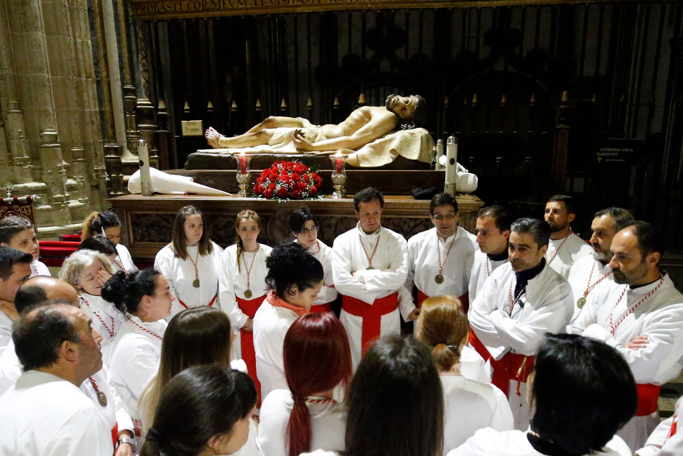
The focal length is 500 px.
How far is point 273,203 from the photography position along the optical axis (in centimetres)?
527

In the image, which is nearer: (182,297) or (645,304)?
(645,304)

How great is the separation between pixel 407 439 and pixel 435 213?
9.91 ft

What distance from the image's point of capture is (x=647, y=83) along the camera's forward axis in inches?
374

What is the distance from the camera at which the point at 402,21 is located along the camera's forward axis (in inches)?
398

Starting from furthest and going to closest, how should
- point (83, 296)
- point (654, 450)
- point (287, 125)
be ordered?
1. point (287, 125)
2. point (83, 296)
3. point (654, 450)

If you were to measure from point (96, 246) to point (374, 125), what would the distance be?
357cm

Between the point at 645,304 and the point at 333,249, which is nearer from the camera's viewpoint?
the point at 645,304

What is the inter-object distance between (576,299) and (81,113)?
7.18 meters

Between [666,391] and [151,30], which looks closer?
[666,391]

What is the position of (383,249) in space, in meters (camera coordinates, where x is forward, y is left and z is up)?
(4.46, -0.38, -0.20)

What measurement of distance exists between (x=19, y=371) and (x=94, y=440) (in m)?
0.70

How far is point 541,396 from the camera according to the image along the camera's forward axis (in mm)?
1468

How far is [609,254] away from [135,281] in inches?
117

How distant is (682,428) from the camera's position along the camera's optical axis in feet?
6.02

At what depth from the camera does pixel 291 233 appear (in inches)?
203

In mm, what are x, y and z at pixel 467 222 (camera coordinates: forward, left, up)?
(4933, -1239, 45)

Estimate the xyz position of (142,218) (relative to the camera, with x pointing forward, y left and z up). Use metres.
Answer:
(5.56, 2.19, 0.09)

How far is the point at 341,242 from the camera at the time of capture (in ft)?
14.9

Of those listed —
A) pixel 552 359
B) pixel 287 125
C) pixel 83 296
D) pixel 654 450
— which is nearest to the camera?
pixel 552 359

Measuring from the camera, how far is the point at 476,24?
9.92 metres

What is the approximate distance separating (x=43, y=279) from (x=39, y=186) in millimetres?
5131

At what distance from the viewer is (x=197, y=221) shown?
14.4 feet
